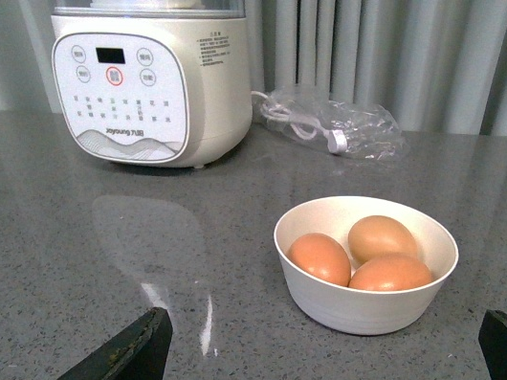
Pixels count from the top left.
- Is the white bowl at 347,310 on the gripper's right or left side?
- Right
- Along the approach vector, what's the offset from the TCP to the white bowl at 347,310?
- 3.5 inches
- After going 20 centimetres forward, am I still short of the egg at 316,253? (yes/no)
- No
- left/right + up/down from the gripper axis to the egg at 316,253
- 0.4 inches to the right, 2.5 inches down
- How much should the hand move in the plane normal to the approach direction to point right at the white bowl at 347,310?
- 1.0 inches to the right, 3.0 inches down
